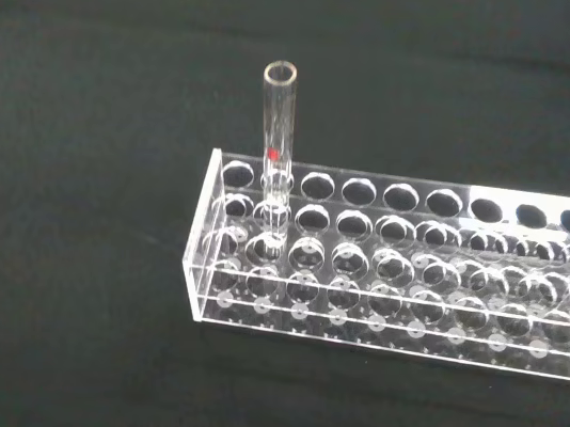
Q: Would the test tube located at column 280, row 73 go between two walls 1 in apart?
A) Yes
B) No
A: A) Yes
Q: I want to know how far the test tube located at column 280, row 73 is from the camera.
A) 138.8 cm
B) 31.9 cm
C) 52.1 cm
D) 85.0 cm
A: B) 31.9 cm
